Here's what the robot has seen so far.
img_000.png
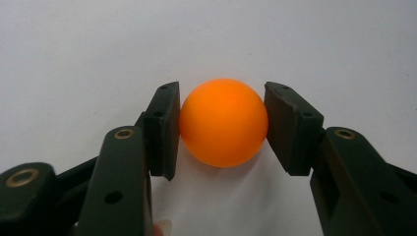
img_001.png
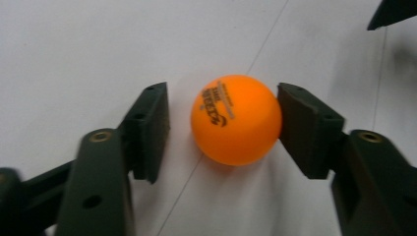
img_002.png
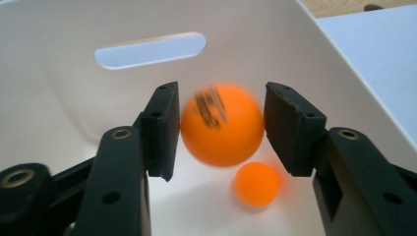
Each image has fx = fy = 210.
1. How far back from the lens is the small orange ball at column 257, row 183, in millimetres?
193
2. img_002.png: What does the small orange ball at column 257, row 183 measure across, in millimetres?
40
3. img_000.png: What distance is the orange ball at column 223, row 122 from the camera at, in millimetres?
75
